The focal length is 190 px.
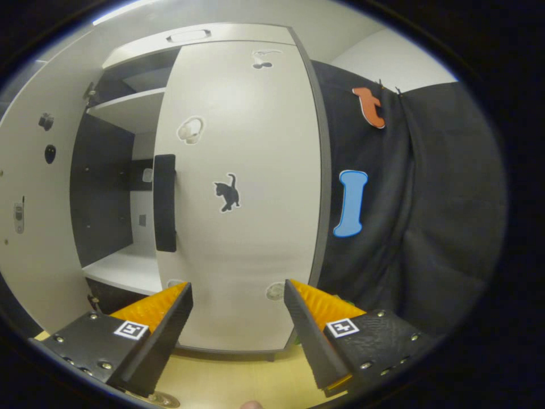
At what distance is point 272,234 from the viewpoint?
260 mm

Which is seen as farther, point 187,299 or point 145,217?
point 145,217

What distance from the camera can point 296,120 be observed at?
25.0cm

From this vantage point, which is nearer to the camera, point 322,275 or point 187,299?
point 187,299

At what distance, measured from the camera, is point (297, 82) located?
24.5 cm

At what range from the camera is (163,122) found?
0.214 meters

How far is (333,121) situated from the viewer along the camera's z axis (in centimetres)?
64.4

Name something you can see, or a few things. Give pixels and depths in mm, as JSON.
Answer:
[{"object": "white shelf", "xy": [128, 269], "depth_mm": 292}]

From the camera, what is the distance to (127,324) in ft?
0.162

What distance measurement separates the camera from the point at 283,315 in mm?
282

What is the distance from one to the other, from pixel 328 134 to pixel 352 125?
1.795 ft

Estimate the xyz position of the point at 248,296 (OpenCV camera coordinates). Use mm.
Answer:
(-34, 175, 266)

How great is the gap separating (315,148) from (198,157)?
6.76 inches

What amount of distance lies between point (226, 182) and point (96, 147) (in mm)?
392

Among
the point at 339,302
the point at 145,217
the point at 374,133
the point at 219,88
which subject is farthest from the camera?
the point at 374,133

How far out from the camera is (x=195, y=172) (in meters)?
0.232

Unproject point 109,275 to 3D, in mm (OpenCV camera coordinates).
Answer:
(-342, 178, 244)

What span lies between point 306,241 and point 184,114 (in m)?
0.287
